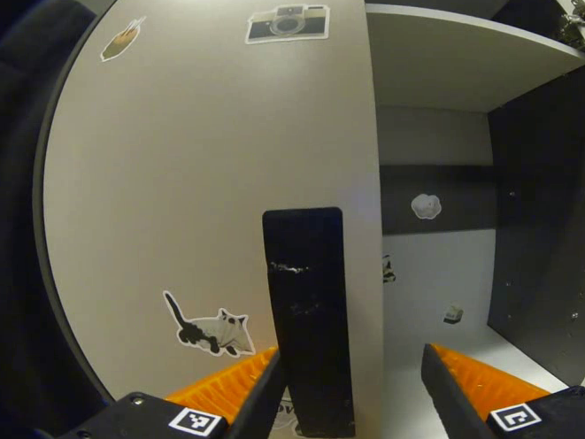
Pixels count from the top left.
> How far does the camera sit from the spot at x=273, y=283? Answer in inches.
4.0
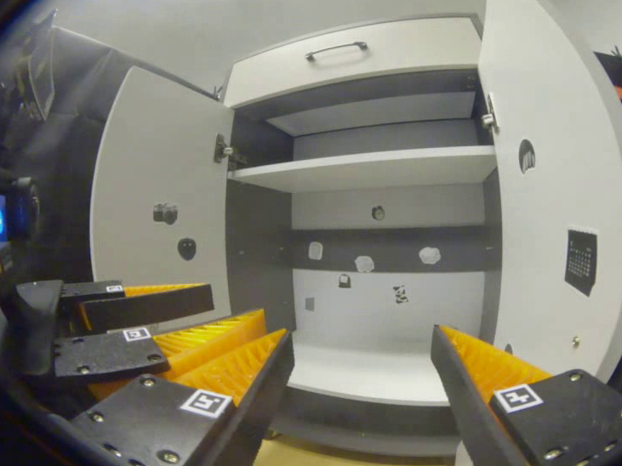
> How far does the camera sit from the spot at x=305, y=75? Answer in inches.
14.6
